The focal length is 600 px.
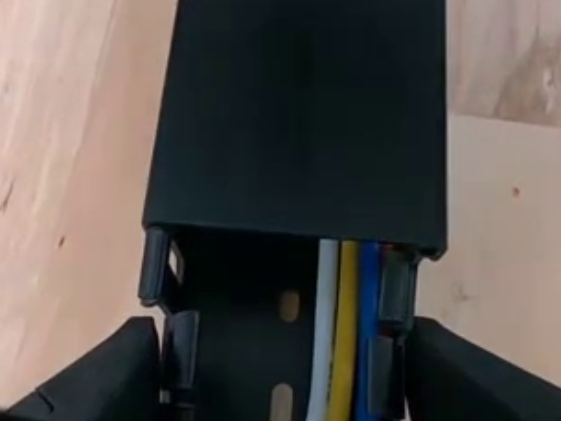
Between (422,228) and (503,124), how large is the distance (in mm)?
79

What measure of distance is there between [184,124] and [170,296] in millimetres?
29

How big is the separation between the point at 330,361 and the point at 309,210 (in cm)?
2.6

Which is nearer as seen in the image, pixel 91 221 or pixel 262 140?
pixel 262 140

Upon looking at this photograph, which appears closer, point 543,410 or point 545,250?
point 543,410

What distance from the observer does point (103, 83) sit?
6.50 inches

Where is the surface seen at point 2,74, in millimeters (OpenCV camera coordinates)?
(-79, -39, 166)

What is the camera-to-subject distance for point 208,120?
4.00 inches

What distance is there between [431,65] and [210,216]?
0.05 m

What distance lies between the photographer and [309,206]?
0.10 meters

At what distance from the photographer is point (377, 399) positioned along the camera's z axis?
96 millimetres

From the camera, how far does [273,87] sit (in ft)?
0.34

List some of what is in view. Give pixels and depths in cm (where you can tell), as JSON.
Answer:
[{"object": "cables", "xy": [350, 353]}, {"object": "black duct", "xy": [295, 79], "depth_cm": 10.5}]

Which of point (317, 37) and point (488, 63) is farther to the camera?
point (488, 63)

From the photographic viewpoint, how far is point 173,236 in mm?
98

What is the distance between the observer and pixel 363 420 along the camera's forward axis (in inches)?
3.81

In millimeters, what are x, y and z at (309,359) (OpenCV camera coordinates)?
(5, 26, 102)

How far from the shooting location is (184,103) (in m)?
0.10
